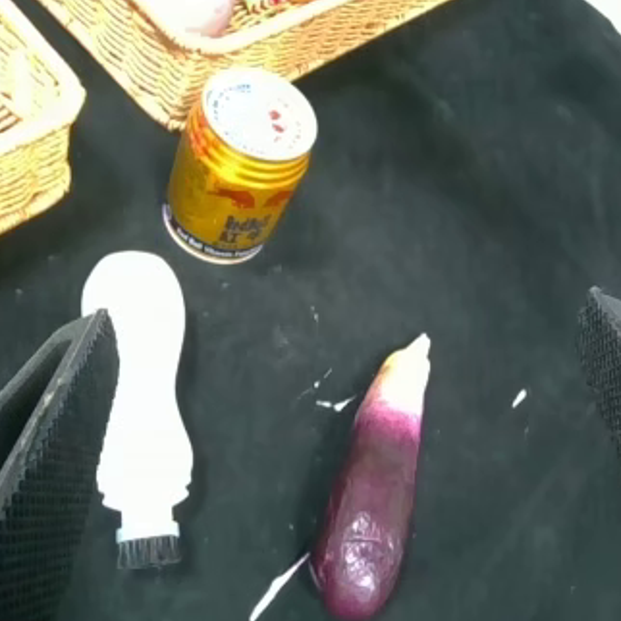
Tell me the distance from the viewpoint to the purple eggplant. 0.293m
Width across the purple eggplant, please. 0.036m
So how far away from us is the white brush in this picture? 0.279m
